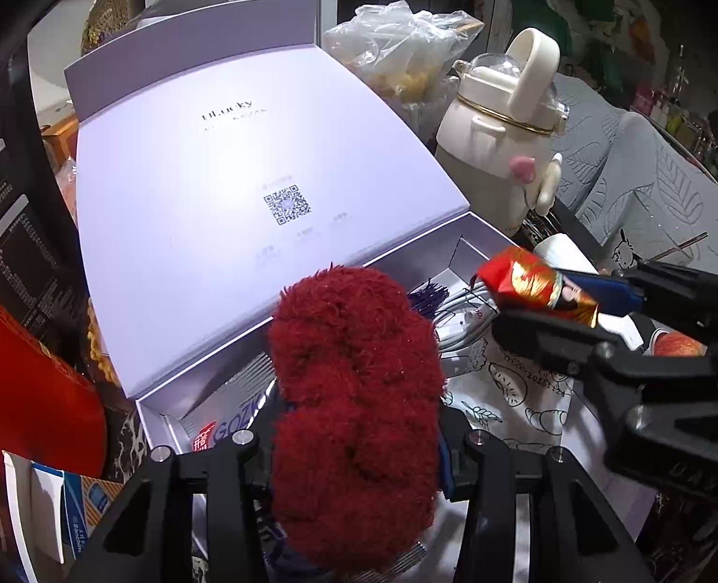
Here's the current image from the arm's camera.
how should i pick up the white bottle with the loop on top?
lift it by the loop handle and keep it upright.
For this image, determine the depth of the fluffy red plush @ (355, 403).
7.8 cm
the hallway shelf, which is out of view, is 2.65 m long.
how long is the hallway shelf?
2.65 m
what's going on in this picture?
black grippers are holding a fuzzy red item and a shiny wrapped item over an open pale purple box on a cluttered table.
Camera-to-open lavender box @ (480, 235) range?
17.8 cm
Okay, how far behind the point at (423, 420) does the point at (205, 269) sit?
4.0 cm
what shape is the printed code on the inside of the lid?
a square
